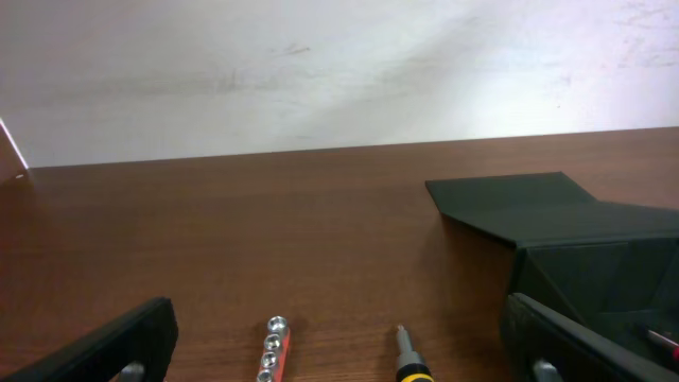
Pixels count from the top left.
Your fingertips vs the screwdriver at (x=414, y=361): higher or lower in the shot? higher
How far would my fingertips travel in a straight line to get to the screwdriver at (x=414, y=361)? 17.5 cm
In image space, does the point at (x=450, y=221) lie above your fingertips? yes
